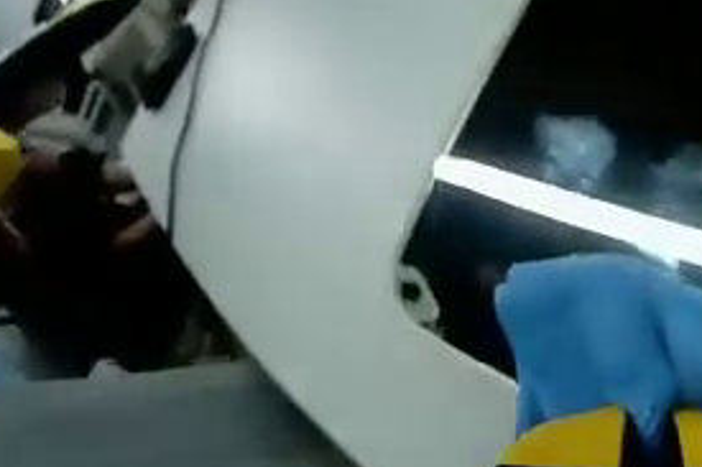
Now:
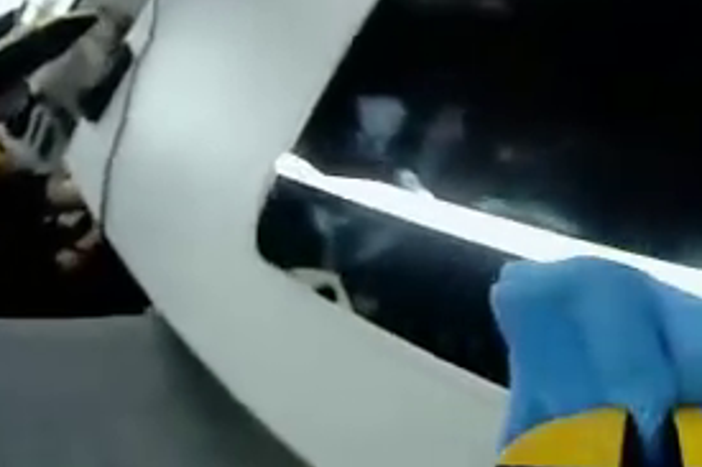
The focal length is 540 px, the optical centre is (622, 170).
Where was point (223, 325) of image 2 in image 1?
[332, 385]
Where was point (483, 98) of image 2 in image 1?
[696, 120]
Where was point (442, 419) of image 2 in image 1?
out of view
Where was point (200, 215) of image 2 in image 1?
[287, 242]
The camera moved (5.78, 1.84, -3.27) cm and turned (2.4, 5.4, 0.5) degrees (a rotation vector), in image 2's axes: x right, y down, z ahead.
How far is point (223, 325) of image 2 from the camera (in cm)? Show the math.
In image 1: (332, 385)
Lens distortion: too large to triangulate
Depth by eye: about 18.8 cm
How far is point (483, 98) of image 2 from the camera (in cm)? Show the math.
In image 1: (696, 120)
Lens distortion: small
With the camera's turn undone = (696, 120) rotated by (-2.4, -5.4, -0.5) degrees = (644, 143)
Parallax in x = 644 - 483 = 161 px
Pixels from centre = 644 - 622 = 22 px
Depth = (focal length * move right - pixels from centre * move ahead) / parallax = (540 * 5.78 - 22 * (-3.27)) / 161 = (3121.2 - (-71.94)) / 161 = 3193.14 / 161 = 19.8 cm
